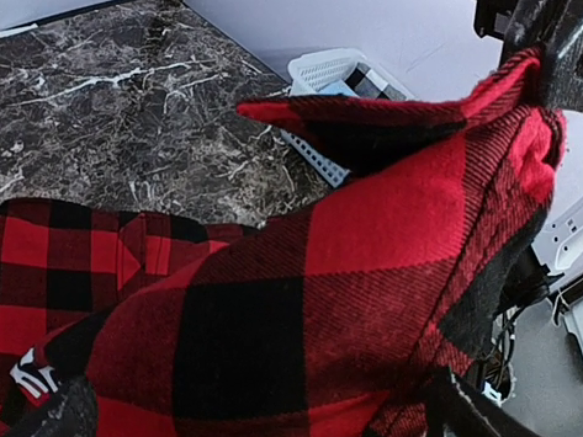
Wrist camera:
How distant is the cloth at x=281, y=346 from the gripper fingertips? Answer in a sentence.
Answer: The distance separating the cloth at x=281, y=346 from the fingertips is 1.6 centimeters.
